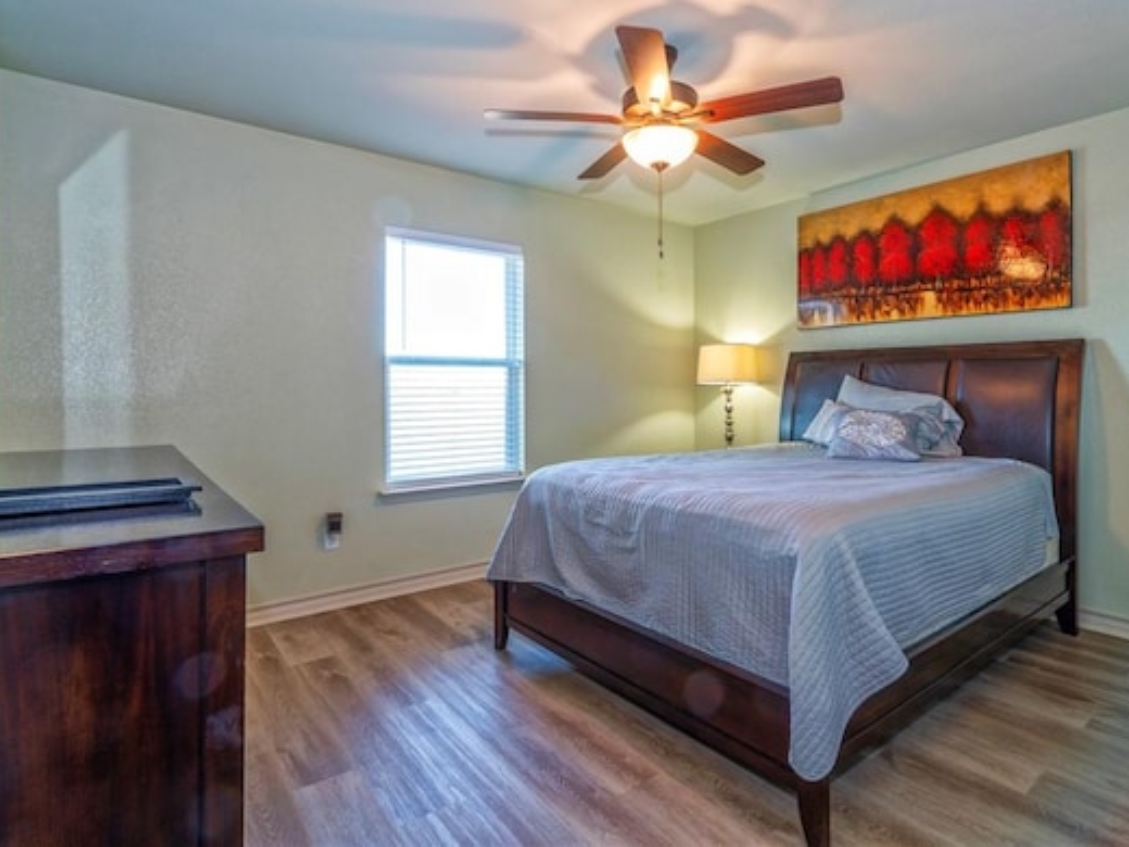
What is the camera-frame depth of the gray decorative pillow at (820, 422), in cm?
372.1
